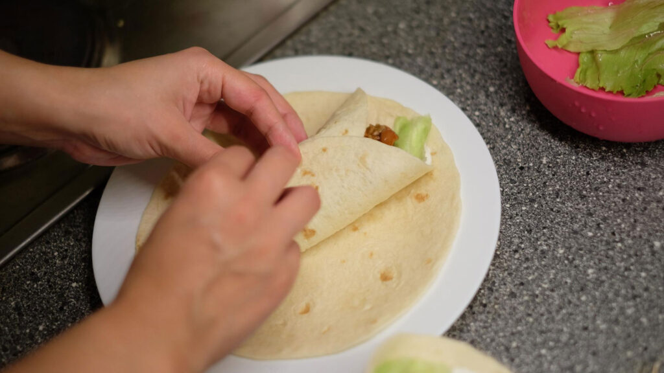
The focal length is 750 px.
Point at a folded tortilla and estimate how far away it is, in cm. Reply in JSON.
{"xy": [357, 226], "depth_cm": 55.8}
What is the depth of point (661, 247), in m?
0.527
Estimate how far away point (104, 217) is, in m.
0.571
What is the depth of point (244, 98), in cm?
55.0
